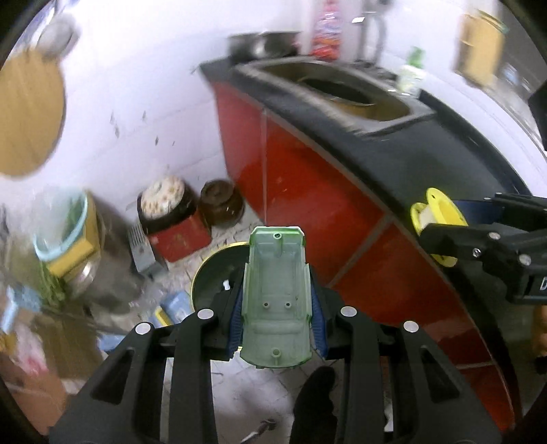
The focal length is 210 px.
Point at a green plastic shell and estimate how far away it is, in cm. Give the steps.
Pixel: (276, 301)
Endpoints: (242, 297), (311, 297)
Apparent span = 311 − 242 = 69 px
True span ≈ 3.3 cm
Depth = focal length × true span ÷ apparent span = 210 × 3.3 ÷ 69 = 10.0 cm
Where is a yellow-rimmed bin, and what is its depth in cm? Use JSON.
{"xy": [209, 277], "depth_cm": 50.3}
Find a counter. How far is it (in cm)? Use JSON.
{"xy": [444, 161], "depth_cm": 30.4}
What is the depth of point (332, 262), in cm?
57.9
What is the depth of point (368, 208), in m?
0.353
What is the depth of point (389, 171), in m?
0.268
